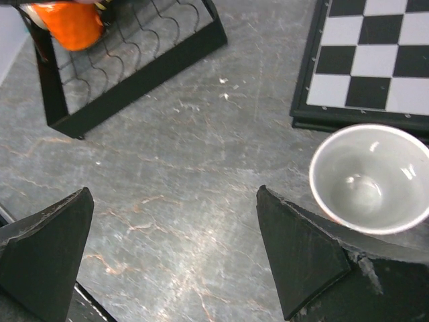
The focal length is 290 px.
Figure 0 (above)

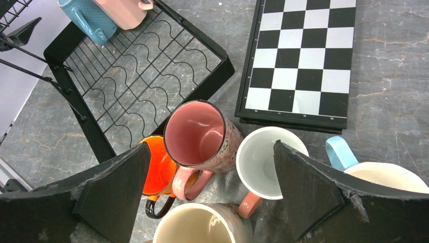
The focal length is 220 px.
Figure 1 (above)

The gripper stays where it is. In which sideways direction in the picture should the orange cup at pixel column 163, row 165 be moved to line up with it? Right
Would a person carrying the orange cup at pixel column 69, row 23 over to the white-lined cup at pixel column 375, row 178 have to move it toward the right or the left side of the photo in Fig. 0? Right
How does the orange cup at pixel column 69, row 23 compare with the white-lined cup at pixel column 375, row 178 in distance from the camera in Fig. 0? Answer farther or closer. Farther
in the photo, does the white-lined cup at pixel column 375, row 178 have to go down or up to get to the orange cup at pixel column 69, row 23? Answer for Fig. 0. Up
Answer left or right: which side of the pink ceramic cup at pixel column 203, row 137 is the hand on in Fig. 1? Right
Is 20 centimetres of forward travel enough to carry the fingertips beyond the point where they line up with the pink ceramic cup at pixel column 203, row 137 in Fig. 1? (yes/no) Yes
